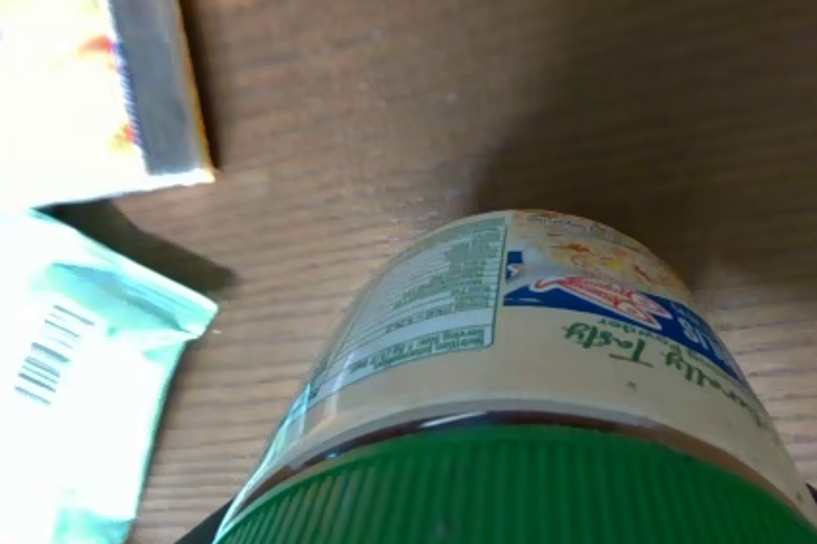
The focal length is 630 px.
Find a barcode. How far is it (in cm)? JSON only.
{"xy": [64, 328], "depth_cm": 14.7}
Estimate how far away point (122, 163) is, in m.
0.131
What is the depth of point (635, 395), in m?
0.066
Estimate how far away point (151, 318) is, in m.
0.150
